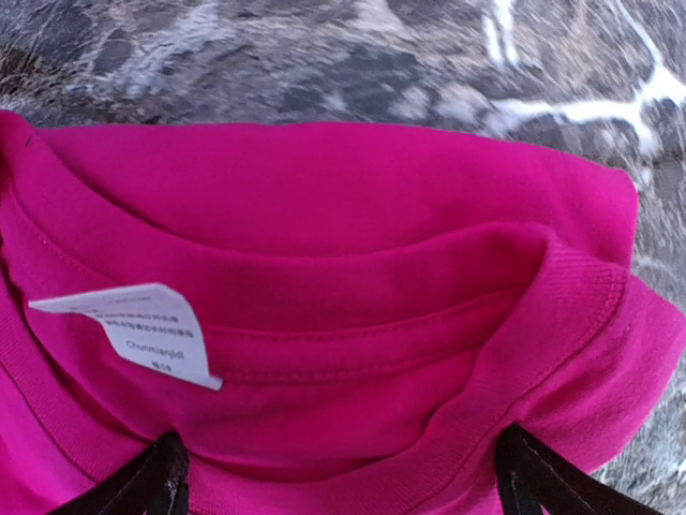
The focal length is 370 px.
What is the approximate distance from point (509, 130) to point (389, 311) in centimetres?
5.9

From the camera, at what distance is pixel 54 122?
9.8 centimetres

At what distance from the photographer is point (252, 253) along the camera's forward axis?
3.41 inches

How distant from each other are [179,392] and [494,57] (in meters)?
0.127

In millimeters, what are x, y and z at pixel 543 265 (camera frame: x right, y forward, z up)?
(51, 79, -2)

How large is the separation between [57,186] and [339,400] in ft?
0.332

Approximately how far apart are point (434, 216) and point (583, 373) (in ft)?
0.194

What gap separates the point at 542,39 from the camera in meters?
0.084

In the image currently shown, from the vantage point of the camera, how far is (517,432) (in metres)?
0.083

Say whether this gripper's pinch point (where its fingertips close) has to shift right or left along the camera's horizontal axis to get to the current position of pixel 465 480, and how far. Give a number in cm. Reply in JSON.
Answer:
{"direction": "right", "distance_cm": 3.4}

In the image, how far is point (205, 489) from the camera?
0.296ft

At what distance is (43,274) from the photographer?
88mm

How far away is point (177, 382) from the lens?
0.291 feet

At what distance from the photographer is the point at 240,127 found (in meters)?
0.088

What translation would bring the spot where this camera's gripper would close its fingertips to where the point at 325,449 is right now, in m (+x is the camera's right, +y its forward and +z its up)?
(-0.005, -0.006, 0.005)

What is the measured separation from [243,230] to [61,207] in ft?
0.193

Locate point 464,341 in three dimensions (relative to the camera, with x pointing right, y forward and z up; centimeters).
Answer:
(3.2, 8.4, -2.0)

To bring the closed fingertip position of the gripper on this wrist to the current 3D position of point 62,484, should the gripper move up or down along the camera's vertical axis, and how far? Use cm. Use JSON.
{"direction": "down", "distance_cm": 2.7}

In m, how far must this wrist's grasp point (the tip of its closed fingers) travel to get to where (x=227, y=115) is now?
0.099

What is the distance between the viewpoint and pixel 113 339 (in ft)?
0.283

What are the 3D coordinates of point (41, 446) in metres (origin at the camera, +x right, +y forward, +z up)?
(-0.104, 0.090, -0.067)

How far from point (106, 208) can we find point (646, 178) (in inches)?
6.41
